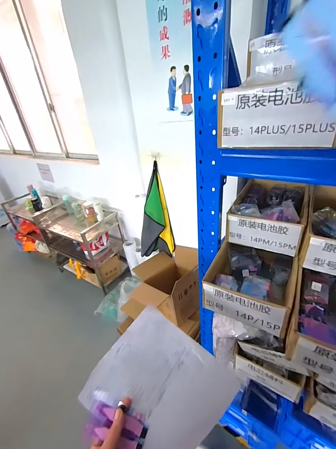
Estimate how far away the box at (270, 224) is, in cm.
77.1
